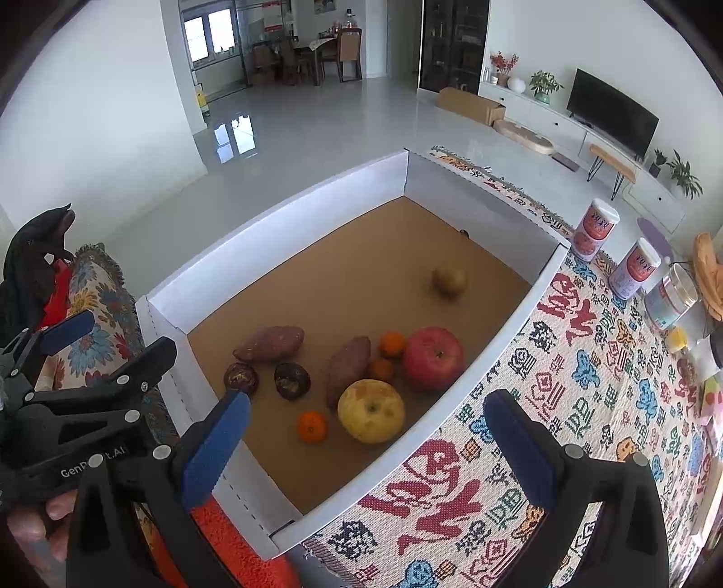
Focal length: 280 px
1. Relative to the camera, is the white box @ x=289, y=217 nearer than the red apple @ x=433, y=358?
No.
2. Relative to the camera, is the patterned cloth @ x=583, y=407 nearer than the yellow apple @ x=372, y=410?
No.
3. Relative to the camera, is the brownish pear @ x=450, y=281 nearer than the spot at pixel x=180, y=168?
Yes.
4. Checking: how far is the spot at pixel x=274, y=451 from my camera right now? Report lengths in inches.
10.3 in.
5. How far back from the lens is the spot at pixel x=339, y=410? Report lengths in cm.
25.4 cm.
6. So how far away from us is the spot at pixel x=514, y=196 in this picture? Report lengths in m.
0.517 m.
